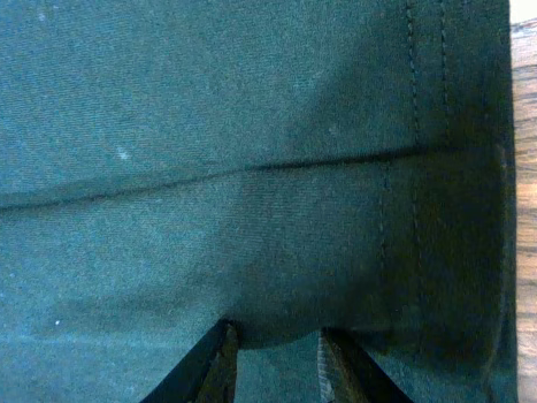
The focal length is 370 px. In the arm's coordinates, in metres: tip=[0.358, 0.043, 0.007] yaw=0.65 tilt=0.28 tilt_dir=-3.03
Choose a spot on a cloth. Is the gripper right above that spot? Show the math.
Cloth: at (204, 161)
Going straight down, the gripper lands at: (283, 324)
Offset right in the image ≈ -0.022 m
Offset up in the image ≈ 0.043 m
Image right, in the arm's axes = (cos(yaw), sin(yaw)) = (cos(0.65), sin(0.65)) = (0.796, 0.605)
Image up, in the arm's axes = (-sin(yaw), cos(yaw)) = (-0.605, 0.796)
Move = offset right × image right + offset up × image up = -0.022 × (0.796, 0.605) + 0.043 × (-0.605, 0.796) = (-0.044, 0.021) m
New position = tip + move = (0.358, 0.043) + (-0.044, 0.021) = (0.314, 0.064) m
Distance to move = √((-0.044)² + 0.021²) = 0.049 m
Lined up (within 0.02 m)? 0.049 ≥ 0.02, so no
